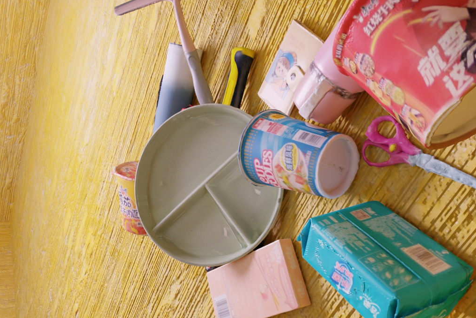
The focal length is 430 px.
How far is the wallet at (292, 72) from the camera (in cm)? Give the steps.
Edge pixels: (308, 29), (271, 108)
Physical size ≈ 11.5 cm
Size in the image = √((308 - 271)² + (108 - 29)²) = 87 px
Distance from the camera = focal length × physical size / size in the image = 430 × 11.5 / 87 = 56.8 cm
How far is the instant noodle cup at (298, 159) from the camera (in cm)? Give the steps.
Edge pixels: (240, 137), (354, 177)
Physical size ≈ 13.9 cm
Size in the image = √((354 - 240)² + (177 - 137)²) = 121 px
Distance from the camera = focal length × physical size / size in the image = 430 × 13.9 / 121 = 49.4 cm
